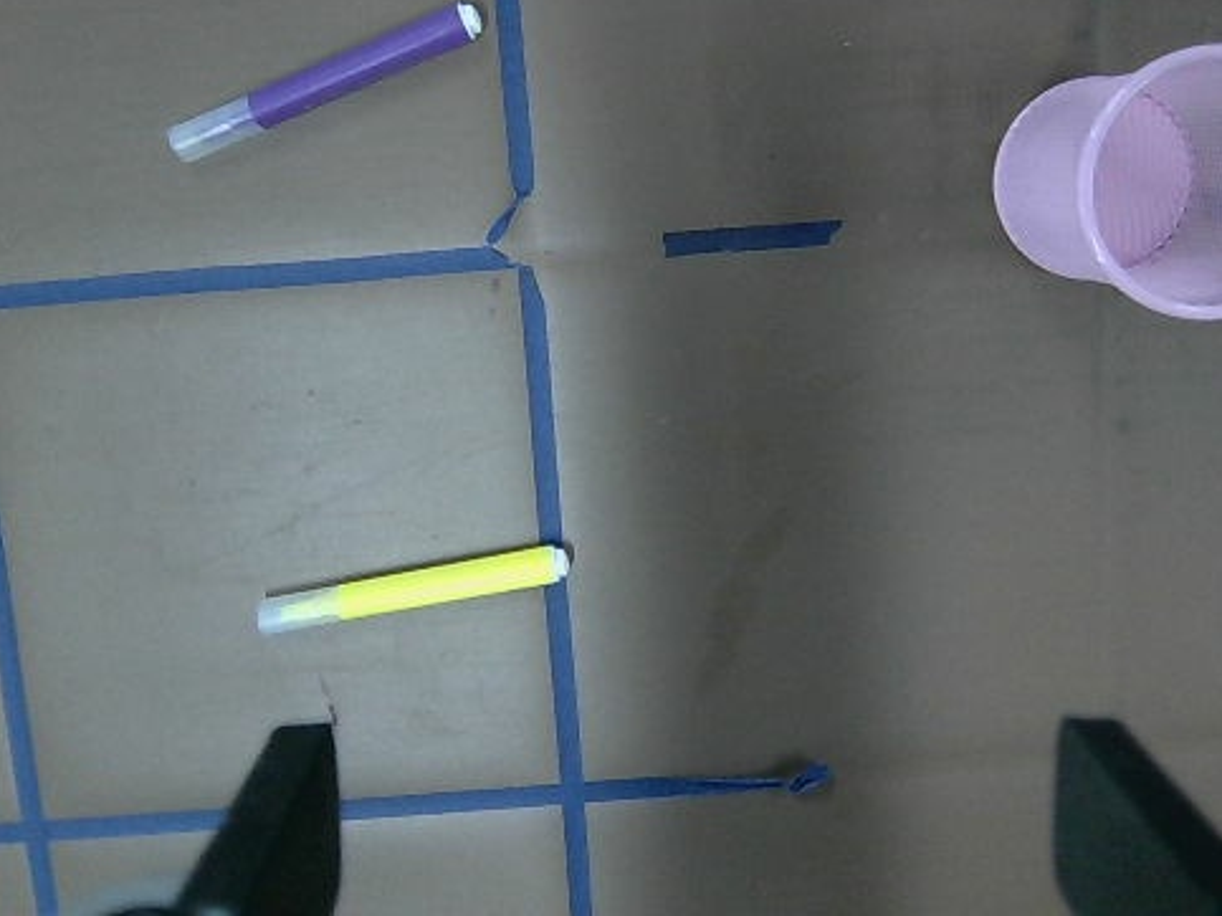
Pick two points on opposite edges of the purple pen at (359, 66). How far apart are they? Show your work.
Actual size ~ 13.8 cm
Endpoints: (170, 148), (481, 14)
Apparent size = sqrt((481 - 170)**2 + (148 - 14)**2) = 339 px
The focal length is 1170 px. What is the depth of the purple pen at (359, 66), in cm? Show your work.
Distance = focal length * actual size / apparent size = 1170 * 13.8 / 339 = 47.6 cm
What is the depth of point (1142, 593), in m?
0.51
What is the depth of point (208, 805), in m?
0.52
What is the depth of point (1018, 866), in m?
0.52
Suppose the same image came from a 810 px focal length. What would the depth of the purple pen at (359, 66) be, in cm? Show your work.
Distance = focal length * actual size / apparent size = 810 * 13.8 / 339 = 33.0 cm
